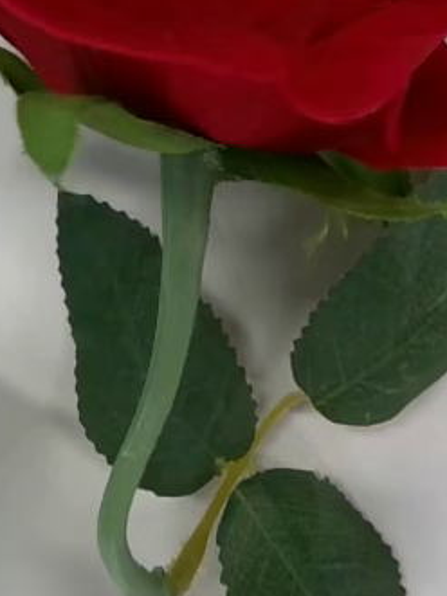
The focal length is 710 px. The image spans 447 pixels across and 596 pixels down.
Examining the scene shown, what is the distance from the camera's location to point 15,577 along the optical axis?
0.151m

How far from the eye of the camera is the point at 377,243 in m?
0.105

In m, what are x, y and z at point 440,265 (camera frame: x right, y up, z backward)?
(0.033, 0.005, -0.106)

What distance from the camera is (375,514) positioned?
0.445 ft

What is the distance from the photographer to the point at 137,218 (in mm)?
126

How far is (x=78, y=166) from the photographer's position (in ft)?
0.410

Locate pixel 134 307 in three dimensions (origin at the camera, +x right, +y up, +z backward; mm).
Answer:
(-15, -1, -122)

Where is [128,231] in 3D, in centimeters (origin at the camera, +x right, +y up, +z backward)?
(-1.6, 1.2, -12.3)

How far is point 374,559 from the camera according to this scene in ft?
0.432

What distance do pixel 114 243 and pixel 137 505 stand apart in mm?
53

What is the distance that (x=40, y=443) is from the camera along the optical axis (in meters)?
0.142

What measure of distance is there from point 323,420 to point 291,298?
0.96 inches

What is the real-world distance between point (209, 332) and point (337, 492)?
3.8cm

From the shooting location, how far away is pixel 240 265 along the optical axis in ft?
0.410

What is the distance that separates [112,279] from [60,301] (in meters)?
0.016

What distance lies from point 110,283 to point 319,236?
3.7 cm

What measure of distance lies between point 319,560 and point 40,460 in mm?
57

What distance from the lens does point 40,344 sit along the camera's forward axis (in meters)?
0.136
